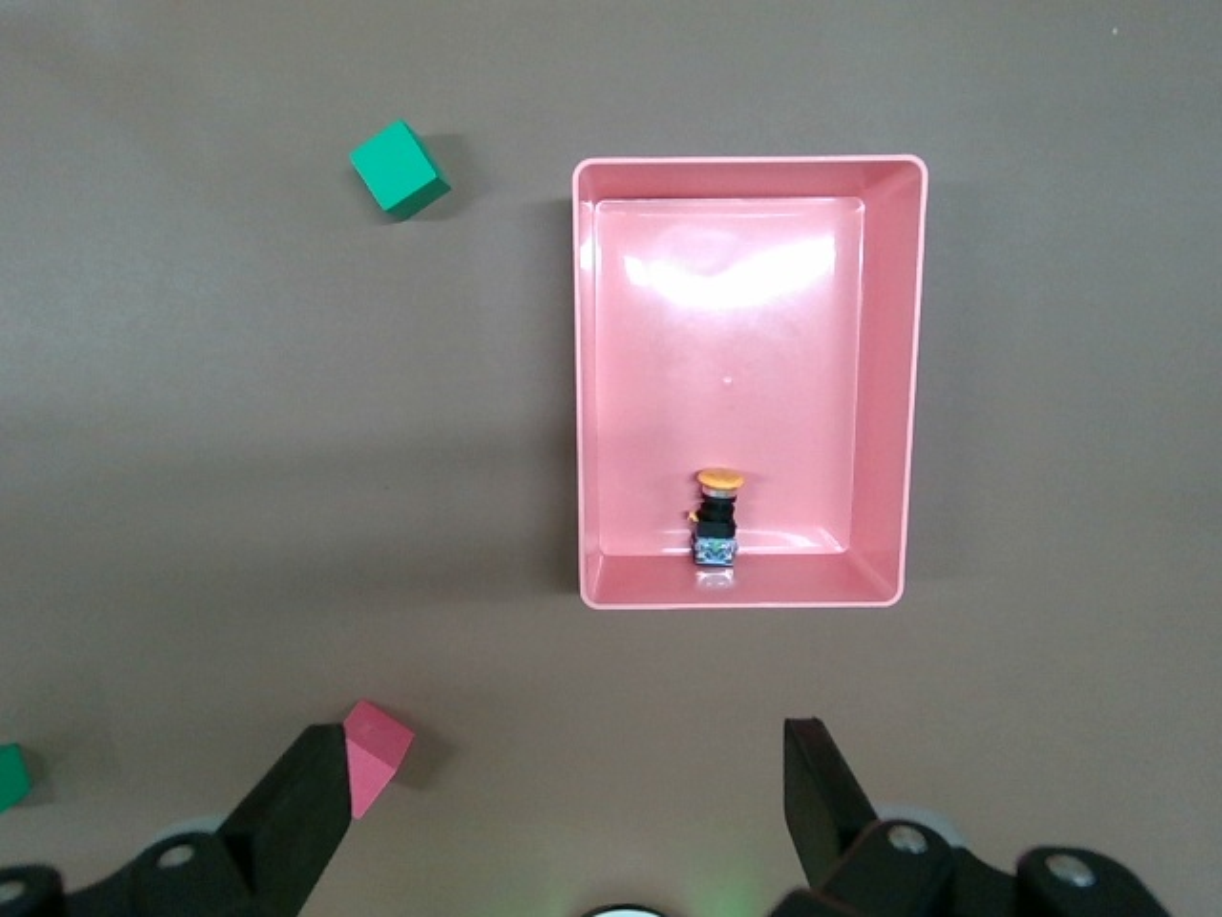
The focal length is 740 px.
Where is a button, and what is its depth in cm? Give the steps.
Location: (718, 518)
Edges: (711, 567), (719, 470)
Size in the image = √((719 − 711)² + (567 − 470)²) = 97 px
Real size ≈ 8.1 cm
Distance = focal length × real size / size in the image = 740 × 8.1 / 97 = 61.8 cm
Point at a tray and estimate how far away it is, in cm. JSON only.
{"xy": [747, 176], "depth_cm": 53.3}
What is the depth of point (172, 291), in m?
0.613
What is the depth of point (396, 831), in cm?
71.0
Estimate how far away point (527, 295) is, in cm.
60.8
